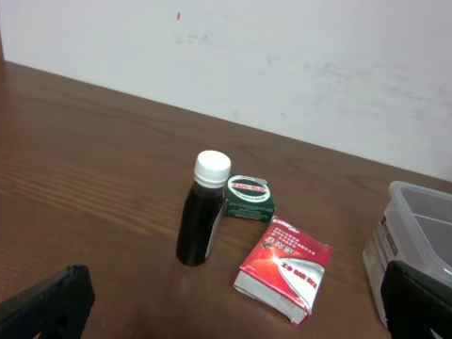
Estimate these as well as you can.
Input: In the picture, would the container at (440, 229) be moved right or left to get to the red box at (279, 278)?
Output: left
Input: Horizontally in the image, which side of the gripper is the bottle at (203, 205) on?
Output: left
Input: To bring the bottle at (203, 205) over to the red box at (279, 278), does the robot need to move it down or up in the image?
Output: down
